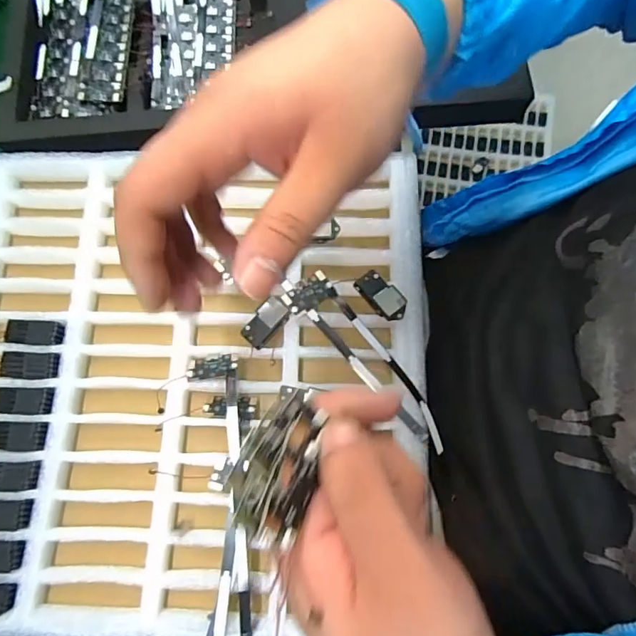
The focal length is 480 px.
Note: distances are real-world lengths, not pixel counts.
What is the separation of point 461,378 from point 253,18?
408 mm

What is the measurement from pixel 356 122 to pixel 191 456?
24.1 cm

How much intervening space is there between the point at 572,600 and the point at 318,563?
6.61 inches

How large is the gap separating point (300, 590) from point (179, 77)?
17.99 inches

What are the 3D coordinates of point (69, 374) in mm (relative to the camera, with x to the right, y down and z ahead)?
(-177, 40, 335)

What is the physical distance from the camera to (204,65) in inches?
18.21

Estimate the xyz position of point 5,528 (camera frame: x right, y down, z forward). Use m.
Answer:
(-0.204, 0.137, 0.303)

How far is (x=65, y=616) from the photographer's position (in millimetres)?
289

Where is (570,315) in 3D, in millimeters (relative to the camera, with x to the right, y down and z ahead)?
(133, -1, 255)

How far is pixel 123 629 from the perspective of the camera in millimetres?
284

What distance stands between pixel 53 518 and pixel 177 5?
47.2 centimetres

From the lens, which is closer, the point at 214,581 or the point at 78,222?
the point at 214,581

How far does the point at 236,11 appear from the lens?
1.614 feet

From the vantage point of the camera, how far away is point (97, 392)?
34.3 cm

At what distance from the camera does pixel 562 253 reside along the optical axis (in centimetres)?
26.0

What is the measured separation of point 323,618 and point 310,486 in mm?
40

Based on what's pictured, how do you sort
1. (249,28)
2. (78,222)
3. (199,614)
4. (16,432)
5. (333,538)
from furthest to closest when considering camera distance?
(249,28), (78,222), (16,432), (199,614), (333,538)

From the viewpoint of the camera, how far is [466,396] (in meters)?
0.352

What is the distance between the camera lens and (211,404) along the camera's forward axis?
0.333 meters

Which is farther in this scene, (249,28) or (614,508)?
(249,28)

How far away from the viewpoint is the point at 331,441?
164mm

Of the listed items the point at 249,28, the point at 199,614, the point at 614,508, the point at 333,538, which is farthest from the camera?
the point at 249,28

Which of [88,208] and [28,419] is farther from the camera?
[88,208]
